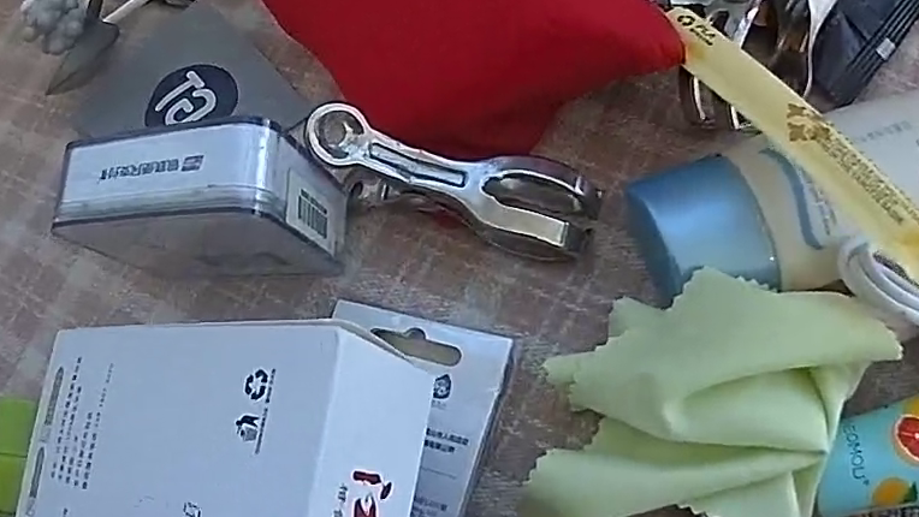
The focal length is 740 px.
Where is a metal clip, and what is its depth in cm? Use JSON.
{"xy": [533, 208], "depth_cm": 19.6}
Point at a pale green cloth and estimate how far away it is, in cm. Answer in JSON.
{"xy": [719, 392], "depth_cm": 15.5}
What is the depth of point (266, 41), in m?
0.27
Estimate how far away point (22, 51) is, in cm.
31.9
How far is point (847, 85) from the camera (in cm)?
18.9
